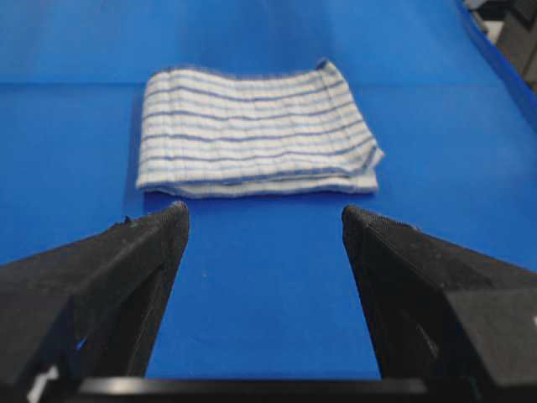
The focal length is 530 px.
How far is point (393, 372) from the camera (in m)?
0.12
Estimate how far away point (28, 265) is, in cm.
10.5
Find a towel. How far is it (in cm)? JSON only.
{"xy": [256, 129], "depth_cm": 43.9}
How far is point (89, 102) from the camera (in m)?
0.46
